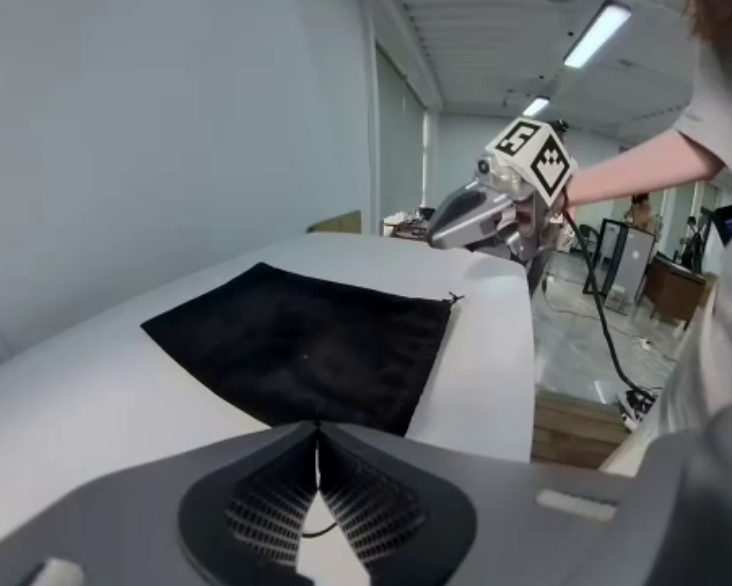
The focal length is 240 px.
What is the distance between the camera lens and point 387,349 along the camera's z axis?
0.252 metres

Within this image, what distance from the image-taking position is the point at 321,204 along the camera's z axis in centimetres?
114.6

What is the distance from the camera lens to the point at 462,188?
0.324 meters

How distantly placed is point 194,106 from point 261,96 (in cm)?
28.1

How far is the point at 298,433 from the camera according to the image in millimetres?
91

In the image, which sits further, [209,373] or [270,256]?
[270,256]

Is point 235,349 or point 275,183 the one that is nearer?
point 235,349

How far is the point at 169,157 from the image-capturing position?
17.23 inches

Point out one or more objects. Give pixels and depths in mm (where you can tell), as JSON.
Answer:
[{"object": "bag", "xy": [300, 342], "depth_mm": 254}, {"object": "thin black drawstring", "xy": [314, 534]}]

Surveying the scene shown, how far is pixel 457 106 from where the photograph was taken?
13.696 ft

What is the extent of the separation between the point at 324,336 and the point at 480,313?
0.703ft

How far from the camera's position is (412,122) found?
3340 mm

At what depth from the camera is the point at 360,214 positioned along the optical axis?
159.6 centimetres

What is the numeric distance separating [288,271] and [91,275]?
0.439 m

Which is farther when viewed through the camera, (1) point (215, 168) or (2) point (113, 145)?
(1) point (215, 168)

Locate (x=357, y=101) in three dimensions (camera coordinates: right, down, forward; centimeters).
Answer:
(-0.8, -116.9, 129.4)

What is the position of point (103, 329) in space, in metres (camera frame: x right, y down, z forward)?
(-0.405, 0.057, 0.245)

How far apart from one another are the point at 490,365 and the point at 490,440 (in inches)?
3.49
